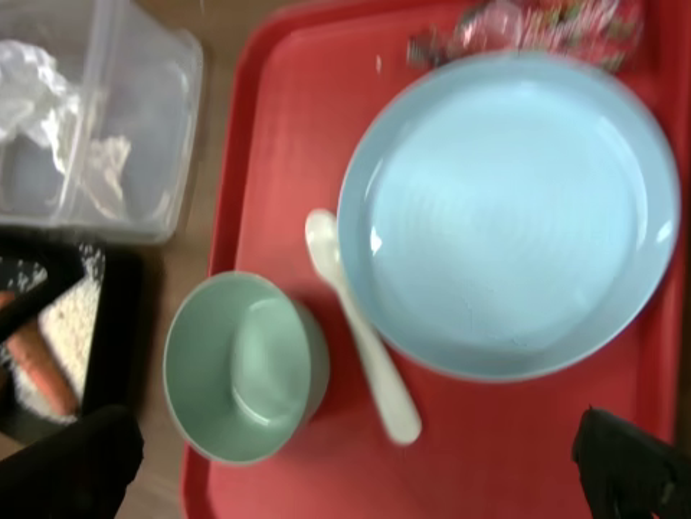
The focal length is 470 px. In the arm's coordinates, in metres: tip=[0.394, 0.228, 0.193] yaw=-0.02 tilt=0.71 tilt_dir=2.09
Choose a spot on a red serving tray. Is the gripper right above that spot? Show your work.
Red serving tray: at (485, 467)
Spot straight below the gripper: (486, 373)
Gap right in the image ~ -0.006 m
Gap up in the image ~ -0.054 m
Image right, in the arm's axes = (cos(yaw), sin(yaw)) = (cos(-0.02), sin(-0.02)) = (1.000, -0.020)
Image up, in the arm's axes = (-sin(yaw), cos(yaw)) = (0.020, 1.000)
Move = gap right * image right + gap up * image up = -0.006 * (1.000, -0.020) + (-0.054) * (0.020, 1.000) = (-0.007, -0.054) m
Target = tip + move = (0.394, 0.228) + (-0.007, -0.054) = (0.387, 0.174) m
Distance to move = sqrt((-0.007)**2 + (-0.054)**2) = 0.054 m
Lined up (within 0.02 m)? 0.054 >= 0.02, so no
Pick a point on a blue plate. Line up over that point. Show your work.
Blue plate: at (508, 209)
Spot straight below the gripper: (486, 373)
Gap right in the image ~ 0.014 m
Gap up in the image ~ 0.093 m
Image right, in the arm's axes = (cos(yaw), sin(yaw)) = (cos(-0.02), sin(-0.02)) = (1.000, -0.020)
Image up, in the arm's axes = (-sin(yaw), cos(yaw)) = (0.020, 1.000)
Move = gap right * image right + gap up * image up = 0.014 * (1.000, -0.020) + 0.093 * (0.020, 1.000) = (0.016, 0.093) m
Target = tip + move = (0.394, 0.228) + (0.016, 0.093) = (0.410, 0.321) m
Distance to move = sqrt(0.016**2 + 0.093**2) = 0.094 m
Lined up already (within 0.02 m)? 0.094 >= 0.02, so no
